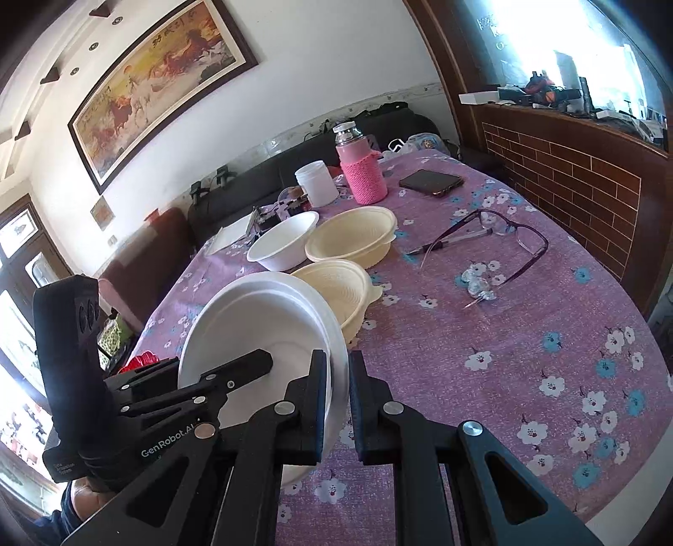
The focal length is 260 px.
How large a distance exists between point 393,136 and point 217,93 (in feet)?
4.298

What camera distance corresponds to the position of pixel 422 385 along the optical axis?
0.213 m

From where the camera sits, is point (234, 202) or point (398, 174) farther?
point (234, 202)

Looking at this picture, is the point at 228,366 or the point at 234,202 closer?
the point at 228,366

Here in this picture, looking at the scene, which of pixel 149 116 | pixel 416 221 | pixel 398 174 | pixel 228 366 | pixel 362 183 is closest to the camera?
pixel 228 366

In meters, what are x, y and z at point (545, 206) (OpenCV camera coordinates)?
(0.895, -0.354, 0.764)

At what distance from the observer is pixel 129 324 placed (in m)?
1.282

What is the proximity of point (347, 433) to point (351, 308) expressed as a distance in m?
0.159

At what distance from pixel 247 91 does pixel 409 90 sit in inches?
45.32

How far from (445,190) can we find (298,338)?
42.9 centimetres

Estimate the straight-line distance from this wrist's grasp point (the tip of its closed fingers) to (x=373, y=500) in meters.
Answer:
0.126

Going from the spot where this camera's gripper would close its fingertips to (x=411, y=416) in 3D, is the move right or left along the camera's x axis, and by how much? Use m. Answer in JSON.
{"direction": "right", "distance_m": 0.024}

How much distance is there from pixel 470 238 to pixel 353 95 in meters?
1.689

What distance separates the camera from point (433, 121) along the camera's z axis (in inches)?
58.27

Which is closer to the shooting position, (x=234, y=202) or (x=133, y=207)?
(x=234, y=202)

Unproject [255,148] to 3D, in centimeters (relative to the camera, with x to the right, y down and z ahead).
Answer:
(-56.1, -104.8, 163.7)

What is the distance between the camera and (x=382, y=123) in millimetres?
1375

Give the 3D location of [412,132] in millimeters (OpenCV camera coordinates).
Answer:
(505, -1000, 1365)

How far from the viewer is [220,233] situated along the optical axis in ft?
2.873

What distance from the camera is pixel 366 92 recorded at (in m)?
1.410

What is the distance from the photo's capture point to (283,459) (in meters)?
0.064

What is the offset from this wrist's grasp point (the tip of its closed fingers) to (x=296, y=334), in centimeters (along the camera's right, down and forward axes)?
(-2.5, -0.7, 4.0)

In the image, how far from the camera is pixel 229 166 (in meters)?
1.703

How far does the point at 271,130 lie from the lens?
1566mm

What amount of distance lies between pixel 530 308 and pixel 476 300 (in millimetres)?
65

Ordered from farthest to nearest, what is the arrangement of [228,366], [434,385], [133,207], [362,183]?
[133,207], [362,183], [434,385], [228,366]

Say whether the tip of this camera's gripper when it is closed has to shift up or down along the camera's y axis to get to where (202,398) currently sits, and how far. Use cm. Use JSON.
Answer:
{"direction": "down", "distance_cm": 2.0}
